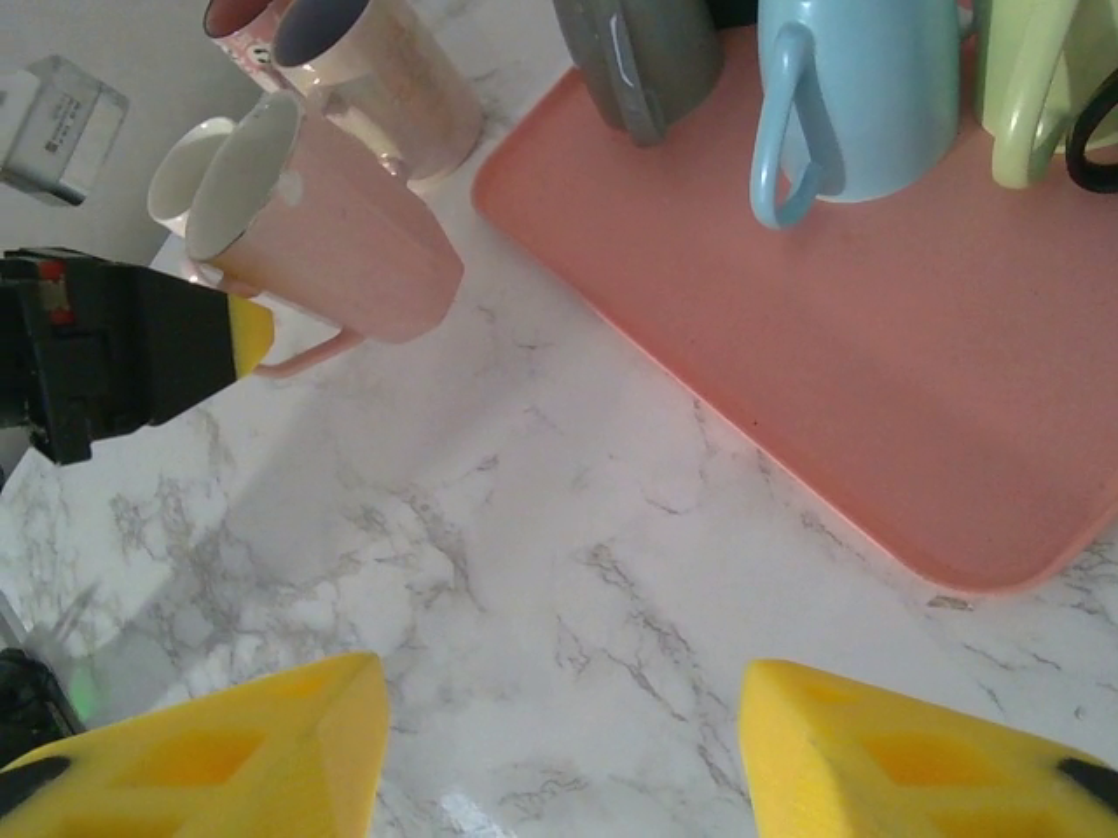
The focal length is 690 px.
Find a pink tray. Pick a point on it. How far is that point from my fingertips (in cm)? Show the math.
Where the fingertips would meet: at (563, 689), depth ≈ 9.3 cm
Pink tray: at (909, 402), depth ≈ 28.5 cm
Ahead = object depth - fingertip depth = 28.5 - 9.3 = 19.2 cm
Right of the fingertips ≈ 14.6 cm
Down from the fingertips ≈ -4.5 cm
Distance = √(ahead² + right² + down²) = √(19.2² + 14.6² + (-4.5)²) = 24.5 cm
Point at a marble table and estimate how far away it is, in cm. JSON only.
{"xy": [526, 578], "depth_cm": 33.9}
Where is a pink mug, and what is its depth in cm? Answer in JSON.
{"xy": [341, 245], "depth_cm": 29.3}
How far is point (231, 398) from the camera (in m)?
0.50
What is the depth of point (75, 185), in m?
0.23
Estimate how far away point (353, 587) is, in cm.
38.5
